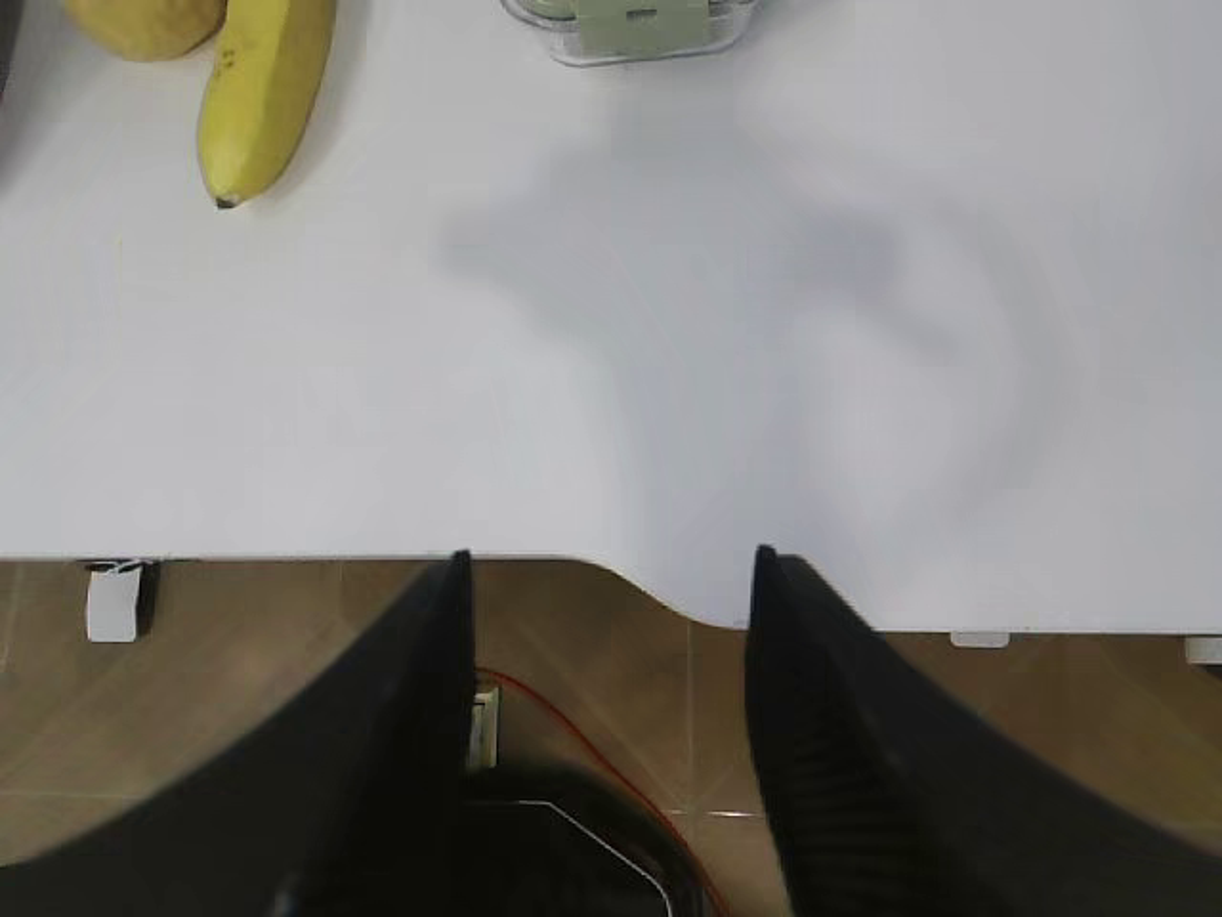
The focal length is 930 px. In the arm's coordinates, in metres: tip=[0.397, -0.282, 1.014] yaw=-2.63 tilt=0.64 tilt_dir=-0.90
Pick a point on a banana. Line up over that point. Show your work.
Banana: at (266, 98)
Where the gripper would land: (667, 615)
Error right in the picture ≈ -0.145 m
Error up in the picture ≈ 0.194 m
Picture right, in the arm's axes = (cos(yaw), sin(yaw)) = (cos(-2.63), sin(-2.63)) = (-0.872, -0.490)
Picture up, in the arm's axes = (-sin(yaw), cos(yaw)) = (0.490, -0.872)
Move = error right * picture right + error up * picture up = -0.145 * (-0.872, -0.490) + 0.194 * (0.490, -0.872) = (0.222, -0.098) m
Target = tip + move = (0.397, -0.282) + (0.222, -0.098) = (0.619, -0.380) m
Length of the move = sqrt(0.222^2 + (-0.098)^2) = 0.243 m
Lined up to begin with (within 0.02 m)? 0.243 >= 0.02, so no
